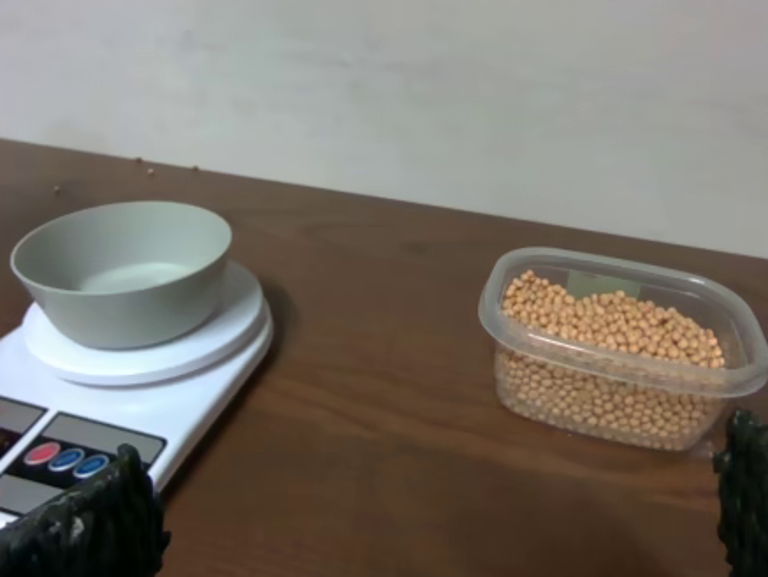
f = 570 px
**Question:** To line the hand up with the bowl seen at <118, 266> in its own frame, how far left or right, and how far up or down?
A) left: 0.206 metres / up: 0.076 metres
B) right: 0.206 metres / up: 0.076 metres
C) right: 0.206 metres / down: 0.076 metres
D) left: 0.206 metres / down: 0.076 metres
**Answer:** D

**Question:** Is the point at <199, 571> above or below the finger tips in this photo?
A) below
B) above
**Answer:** A

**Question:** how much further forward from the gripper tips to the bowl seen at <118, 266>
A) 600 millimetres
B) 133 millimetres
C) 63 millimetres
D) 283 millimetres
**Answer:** D

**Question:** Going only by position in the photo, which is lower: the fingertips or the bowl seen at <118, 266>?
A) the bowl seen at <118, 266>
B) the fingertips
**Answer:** B

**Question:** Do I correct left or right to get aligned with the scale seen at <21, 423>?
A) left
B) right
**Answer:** A

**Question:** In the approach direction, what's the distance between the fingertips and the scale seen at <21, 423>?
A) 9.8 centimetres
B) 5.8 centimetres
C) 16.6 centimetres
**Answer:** C

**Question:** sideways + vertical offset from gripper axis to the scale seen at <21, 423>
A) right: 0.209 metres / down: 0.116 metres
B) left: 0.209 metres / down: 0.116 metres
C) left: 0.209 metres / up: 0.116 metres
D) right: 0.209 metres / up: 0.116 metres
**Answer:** B

